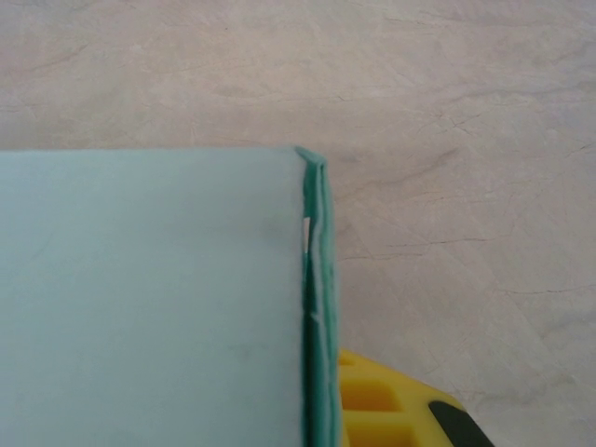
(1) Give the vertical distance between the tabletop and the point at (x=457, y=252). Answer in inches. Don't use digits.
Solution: zero inches
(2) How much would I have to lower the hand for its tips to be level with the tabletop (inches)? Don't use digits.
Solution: four inches
